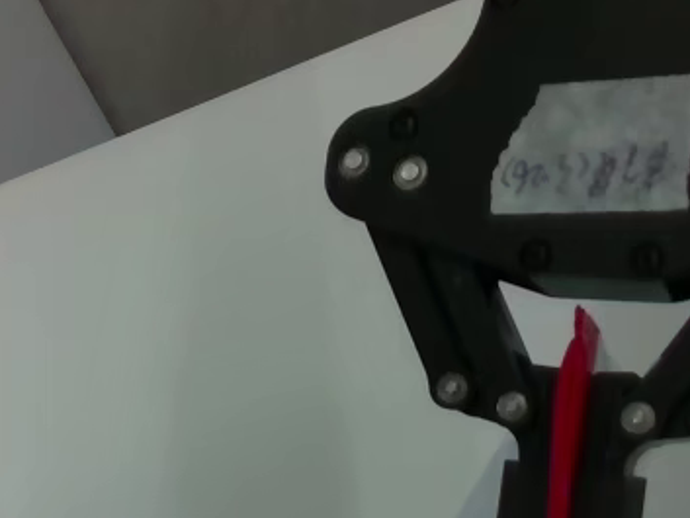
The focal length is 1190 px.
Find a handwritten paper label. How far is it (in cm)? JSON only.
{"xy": [597, 145], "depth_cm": 12.6}
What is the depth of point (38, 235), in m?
0.64
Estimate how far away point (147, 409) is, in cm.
52.0
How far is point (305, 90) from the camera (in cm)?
58.6
